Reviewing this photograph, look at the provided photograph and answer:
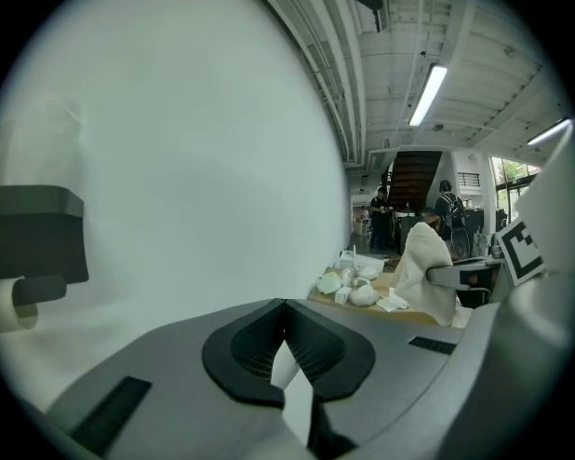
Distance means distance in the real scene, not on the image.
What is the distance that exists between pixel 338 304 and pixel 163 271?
0.78 metres

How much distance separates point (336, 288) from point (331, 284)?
0.120 feet

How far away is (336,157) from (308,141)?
5.038 feet

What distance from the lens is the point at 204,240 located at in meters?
0.26

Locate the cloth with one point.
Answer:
(424,269)

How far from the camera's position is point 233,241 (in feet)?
1.10

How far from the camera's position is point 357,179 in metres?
4.49

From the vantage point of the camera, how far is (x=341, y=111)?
165.9 cm

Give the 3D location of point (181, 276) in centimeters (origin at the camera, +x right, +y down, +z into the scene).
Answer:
(-19.7, 8.7, 21.8)

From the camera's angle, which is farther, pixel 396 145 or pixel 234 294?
pixel 396 145

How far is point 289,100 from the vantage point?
0.62m

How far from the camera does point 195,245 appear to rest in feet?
0.81

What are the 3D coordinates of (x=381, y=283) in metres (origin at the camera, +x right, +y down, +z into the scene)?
(0.701, 0.401, 0.909)

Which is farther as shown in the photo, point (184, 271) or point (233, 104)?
point (233, 104)

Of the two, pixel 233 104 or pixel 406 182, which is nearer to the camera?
pixel 233 104

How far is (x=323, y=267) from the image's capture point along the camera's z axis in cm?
118.2

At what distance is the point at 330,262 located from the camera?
57.98 inches

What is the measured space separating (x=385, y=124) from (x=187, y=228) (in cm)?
354.8

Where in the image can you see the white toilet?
(297,405)
